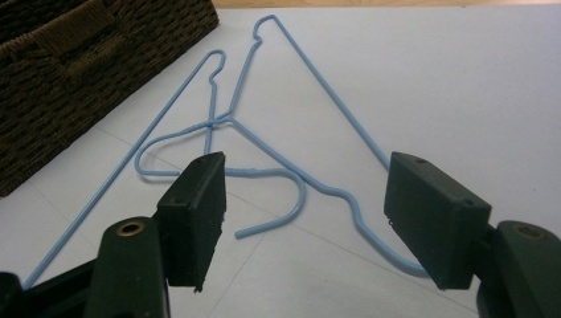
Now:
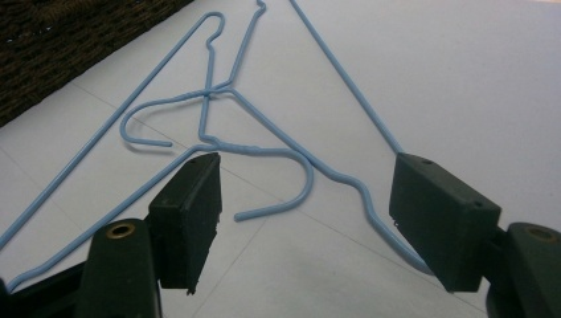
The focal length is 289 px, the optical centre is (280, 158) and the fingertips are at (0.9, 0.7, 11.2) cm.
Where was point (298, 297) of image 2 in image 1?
[293, 305]
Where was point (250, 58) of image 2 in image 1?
[248, 89]
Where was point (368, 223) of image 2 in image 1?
[357, 231]
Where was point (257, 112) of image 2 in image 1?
[254, 137]
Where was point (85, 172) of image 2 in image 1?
[106, 205]
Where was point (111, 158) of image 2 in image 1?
[128, 190]
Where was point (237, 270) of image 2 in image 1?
[238, 284]
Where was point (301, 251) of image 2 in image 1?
[295, 262]
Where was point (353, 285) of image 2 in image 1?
[345, 291]
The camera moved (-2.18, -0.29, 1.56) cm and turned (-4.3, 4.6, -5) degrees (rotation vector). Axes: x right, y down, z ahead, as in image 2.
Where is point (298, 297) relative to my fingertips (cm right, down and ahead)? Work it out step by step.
In image 1: (293, 305)
Lens distortion: small
With the camera's turn undone = (293, 305) rotated by (4.3, -4.6, 5) degrees = (258, 278)
Parallax in x = 258 − 298 = -40 px
Pixels from centre = 258 − 280 = -22 px
Depth = (focal length × move right − pixels from centre × move ahead) / parallax = (289 × (-2.18) − (-22) × 1.56) / (-40) = (-630.02 − (-34.32)) / (-40) = -595.7 / (-40) = 14.9 cm
Right of the camera = (x − centre x) × depth / focal length = (298 − 280) × 14.9 / 289 = 0.9 cm
Down from the camera = (y − centre y) × depth / focal length = (297 − 158) × 14.9 / 289 = 7.2 cm
Offset = (right, down, depth) − fingertips = (0.9, 7.2, 14.9) − (0.9, 0.7, 11.2) = (0.0, 6.5, 3.7) cm
Would closing now pinch that exact spot? no
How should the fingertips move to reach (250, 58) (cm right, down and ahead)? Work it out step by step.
In image 1: (248, 89)
Lens distortion: small
With the camera's turn undone = (248, 89) rotated by (4.3, -4.6, 5) degrees = (231, 61)
Parallax in x = 231 − 250 = -19 px
Pixels from centre = 231 − 280 = -49 px
Depth = (focal length × move right − pixels from centre × move ahead) / parallax = (289 × (-2.18) − (-49) × 1.56) / (-19) = (-630.02 − (-76.44)) / (-19) = -553.58 / (-19) = 29.1 cm
Right of the camera = (x − centre x) × depth / focal length = (250 − 280) × 29.1 / 289 = -3.0 cm
Down from the camera = (y − centre y) × depth / focal length = (58 − 158) × 29.1 / 289 = -10.1 cm
Offset = (right, down, depth) − fingertips = (-3.0, -10.1, 29.1) − (0.9, 0.7, 11.2) = (-3.9, -10.8, 17.9) cm
Would closing now pinch that exact spot? no
